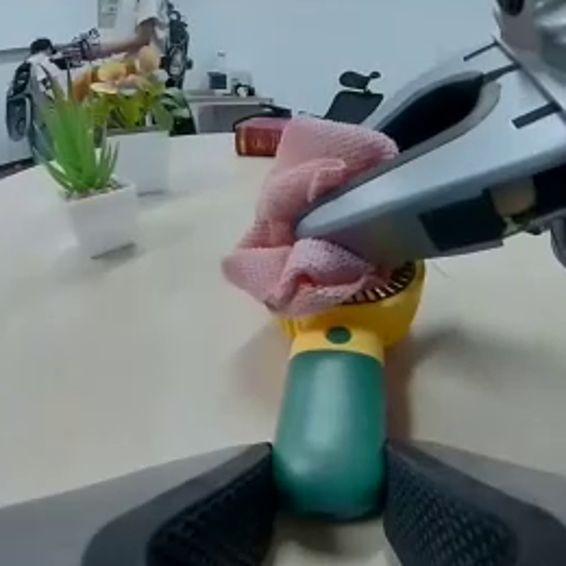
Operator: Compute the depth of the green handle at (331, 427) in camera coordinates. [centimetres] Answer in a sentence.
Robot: The green handle at (331, 427) is at a depth of 9.9 cm.
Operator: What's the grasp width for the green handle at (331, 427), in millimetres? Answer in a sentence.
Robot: The real-world width of the green handle at (331, 427) is close to 34 mm.
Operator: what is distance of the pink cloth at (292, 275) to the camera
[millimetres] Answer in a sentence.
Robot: In camera coordinates, the pink cloth at (292, 275) has a depth of 118 mm.
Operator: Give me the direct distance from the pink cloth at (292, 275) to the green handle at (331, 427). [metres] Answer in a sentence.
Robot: Going straight from the pink cloth at (292, 275) to the green handle at (331, 427) covers 0.054 m.
